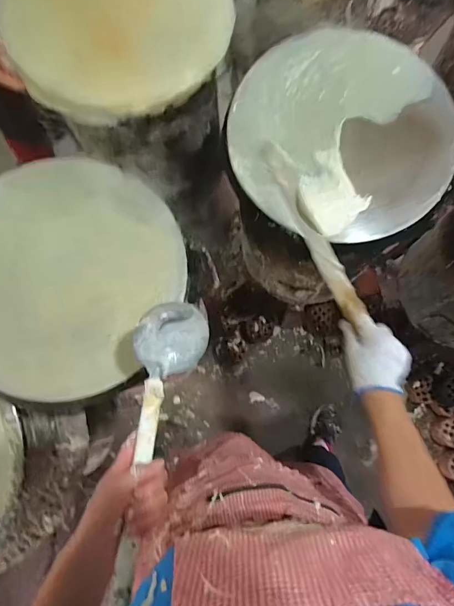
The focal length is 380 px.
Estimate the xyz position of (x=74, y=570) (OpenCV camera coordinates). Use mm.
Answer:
(-143, 254, 354)

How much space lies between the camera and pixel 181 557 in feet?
0.95

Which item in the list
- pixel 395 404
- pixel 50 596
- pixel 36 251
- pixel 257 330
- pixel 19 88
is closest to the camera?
pixel 50 596

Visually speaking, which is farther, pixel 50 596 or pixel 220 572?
pixel 50 596

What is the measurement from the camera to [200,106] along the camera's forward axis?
0.85m

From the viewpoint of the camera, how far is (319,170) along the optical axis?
65.4 cm

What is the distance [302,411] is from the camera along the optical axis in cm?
130.3

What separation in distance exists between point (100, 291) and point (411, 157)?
57.2cm

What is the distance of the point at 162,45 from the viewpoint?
769 millimetres

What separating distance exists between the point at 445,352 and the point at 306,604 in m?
1.27

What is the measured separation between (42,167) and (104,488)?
20.00 inches

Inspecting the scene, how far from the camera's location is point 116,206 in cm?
65.6

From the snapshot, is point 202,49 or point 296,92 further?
point 202,49

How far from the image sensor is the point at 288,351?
53.98 inches

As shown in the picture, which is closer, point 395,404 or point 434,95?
point 395,404

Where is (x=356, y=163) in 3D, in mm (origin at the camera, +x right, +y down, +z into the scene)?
(224, -235, 659)

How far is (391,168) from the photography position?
65.4cm

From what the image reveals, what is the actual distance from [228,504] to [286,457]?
0.84 meters

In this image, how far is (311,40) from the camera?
0.69 meters

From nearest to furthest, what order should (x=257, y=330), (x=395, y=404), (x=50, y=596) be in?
(x=50, y=596), (x=395, y=404), (x=257, y=330)

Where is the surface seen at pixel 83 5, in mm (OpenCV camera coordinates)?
(-258, -539, 757)

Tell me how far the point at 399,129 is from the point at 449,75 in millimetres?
376

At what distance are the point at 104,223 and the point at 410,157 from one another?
1.728ft
